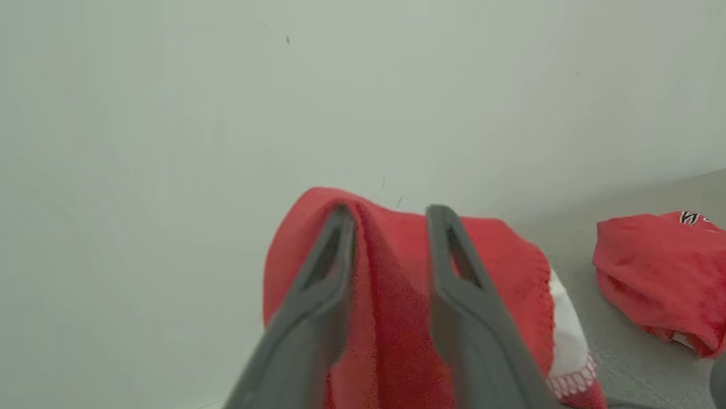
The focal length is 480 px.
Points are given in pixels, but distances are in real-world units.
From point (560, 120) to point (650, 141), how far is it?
34.5 cm

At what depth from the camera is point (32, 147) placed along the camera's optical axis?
48.6cm

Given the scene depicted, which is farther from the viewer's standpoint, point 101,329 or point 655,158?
point 655,158

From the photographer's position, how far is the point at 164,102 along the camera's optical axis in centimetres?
53.1

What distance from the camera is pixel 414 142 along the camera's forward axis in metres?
0.719

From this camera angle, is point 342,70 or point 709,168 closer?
point 342,70

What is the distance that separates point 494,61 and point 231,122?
0.418 meters

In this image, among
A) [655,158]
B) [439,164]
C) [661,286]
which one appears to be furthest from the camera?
[655,158]

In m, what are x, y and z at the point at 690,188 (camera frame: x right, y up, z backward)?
(0.600, 0.029, -0.830)

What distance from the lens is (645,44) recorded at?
0.900m

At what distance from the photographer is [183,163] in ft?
1.853

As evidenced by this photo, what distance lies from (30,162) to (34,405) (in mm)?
303

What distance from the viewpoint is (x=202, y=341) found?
660 mm

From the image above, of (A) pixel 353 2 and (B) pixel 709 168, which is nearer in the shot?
(A) pixel 353 2

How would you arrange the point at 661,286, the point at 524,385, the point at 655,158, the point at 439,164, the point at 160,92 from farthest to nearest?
the point at 655,158
the point at 439,164
the point at 160,92
the point at 661,286
the point at 524,385

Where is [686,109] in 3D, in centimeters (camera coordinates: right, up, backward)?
(76.4, 22.4, -107.0)

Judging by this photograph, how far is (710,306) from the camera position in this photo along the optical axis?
1.383ft

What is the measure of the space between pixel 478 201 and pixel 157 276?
1.718 ft

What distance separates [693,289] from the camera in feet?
1.397

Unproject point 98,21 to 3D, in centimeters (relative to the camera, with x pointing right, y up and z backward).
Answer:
(-26.2, 18.2, -47.6)

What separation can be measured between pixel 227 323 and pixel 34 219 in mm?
270

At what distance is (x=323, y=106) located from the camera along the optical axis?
2.054 ft

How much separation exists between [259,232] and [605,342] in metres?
0.439
